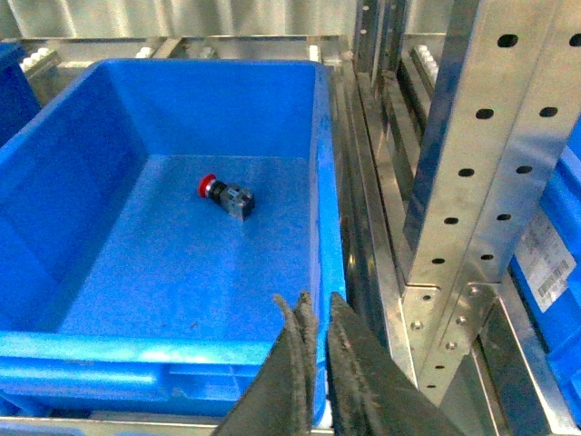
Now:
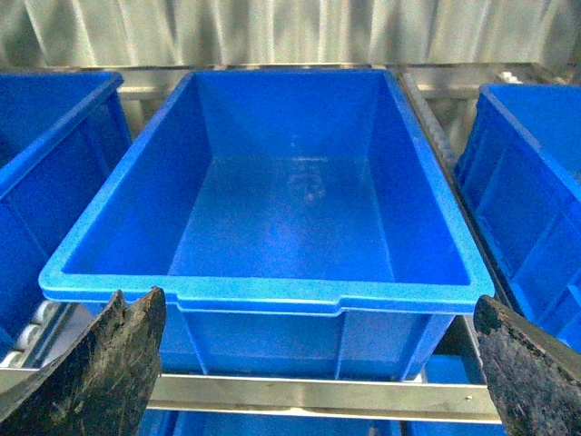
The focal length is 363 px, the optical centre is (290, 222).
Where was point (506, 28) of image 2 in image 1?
out of view
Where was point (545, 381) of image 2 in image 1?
on the gripper
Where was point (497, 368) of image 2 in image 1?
on the gripper
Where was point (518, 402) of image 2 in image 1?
on the gripper
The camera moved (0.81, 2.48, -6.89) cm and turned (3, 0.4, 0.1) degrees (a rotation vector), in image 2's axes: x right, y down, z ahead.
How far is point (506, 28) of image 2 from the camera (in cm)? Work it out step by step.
Match in image 1: out of view, so can't triangulate
Depth ≈ 130.1 cm
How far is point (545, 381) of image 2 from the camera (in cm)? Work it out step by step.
Match in image 1: it moves with the camera, so can't triangulate
Depth ≈ 7.4 cm
